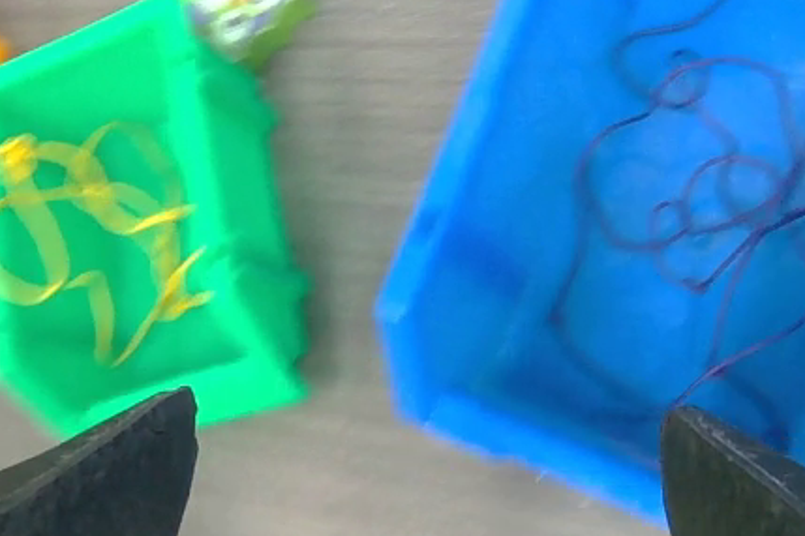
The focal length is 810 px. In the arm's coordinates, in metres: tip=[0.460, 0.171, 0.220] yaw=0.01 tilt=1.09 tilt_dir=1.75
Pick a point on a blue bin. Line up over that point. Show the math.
Blue bin: at (475, 246)
Spot straight below the gripper: (561, 443)
Offset right in the image: about -0.025 m
Offset up in the image: about 0.068 m
Image right, in the arm's axes = (cos(yaw), sin(yaw)) = (cos(0.01), sin(0.01)) = (1.000, 0.010)
Image up, in the arm's axes = (-sin(yaw), cos(yaw)) = (-0.010, 1.000)
Move = offset right * image right + offset up * image up = -0.025 * (1.000, 0.010) + 0.068 * (-0.010, 1.000) = (-0.026, 0.068) m
Goal = tip + move = (0.460, 0.171) + (-0.026, 0.068) = (0.434, 0.239) m
Length of the move = sqrt((-0.026)^2 + 0.068^2) = 0.073 m
Lined up before moving (within 0.02 m)? 0.073 >= 0.02, so no
